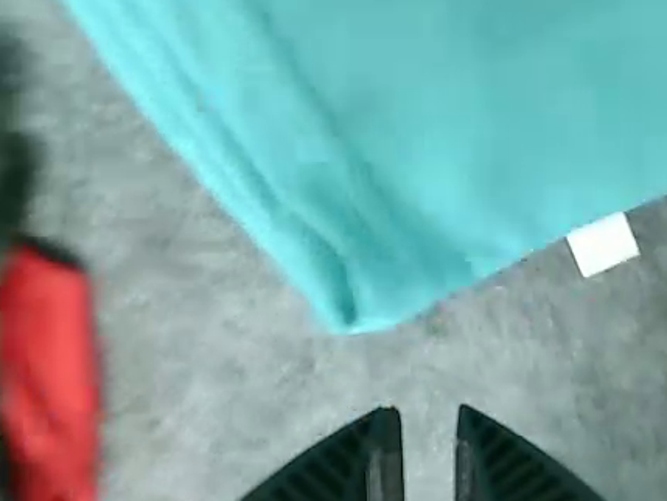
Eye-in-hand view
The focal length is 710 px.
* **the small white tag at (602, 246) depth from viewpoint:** 17 centimeters
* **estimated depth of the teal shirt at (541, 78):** 15 centimeters
